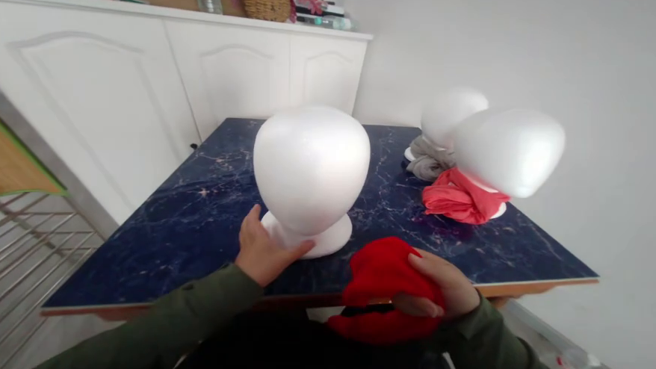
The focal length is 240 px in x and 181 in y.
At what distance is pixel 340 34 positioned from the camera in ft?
2.71

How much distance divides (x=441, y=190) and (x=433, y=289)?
0.33 m

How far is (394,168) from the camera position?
0.68 meters

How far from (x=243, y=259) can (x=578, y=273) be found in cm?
56.1

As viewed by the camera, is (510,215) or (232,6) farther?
(232,6)

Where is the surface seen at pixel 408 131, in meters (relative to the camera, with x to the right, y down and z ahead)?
(0.337, -0.291, 0.943)

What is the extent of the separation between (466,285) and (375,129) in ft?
2.60

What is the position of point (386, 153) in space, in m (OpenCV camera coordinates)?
(0.190, -0.135, 0.745)

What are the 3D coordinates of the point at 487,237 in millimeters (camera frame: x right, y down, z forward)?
(318, 137, 476)

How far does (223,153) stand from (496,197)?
673 millimetres

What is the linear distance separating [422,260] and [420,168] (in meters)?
0.45

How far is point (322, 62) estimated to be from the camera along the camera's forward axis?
0.92 m

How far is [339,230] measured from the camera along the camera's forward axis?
425 millimetres

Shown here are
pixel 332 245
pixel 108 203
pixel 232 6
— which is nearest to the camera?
pixel 332 245

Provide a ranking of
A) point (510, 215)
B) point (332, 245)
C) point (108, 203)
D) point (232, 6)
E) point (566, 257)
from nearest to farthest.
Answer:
point (332, 245)
point (566, 257)
point (510, 215)
point (232, 6)
point (108, 203)

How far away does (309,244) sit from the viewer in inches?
13.00

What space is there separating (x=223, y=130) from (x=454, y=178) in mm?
740

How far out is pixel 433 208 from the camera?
49.6 cm

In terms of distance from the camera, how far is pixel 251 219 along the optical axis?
1.161 ft

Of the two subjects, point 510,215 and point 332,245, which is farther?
point 510,215

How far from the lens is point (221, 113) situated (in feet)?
2.96

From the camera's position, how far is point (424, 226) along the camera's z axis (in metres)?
0.48

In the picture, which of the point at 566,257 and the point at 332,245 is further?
the point at 566,257
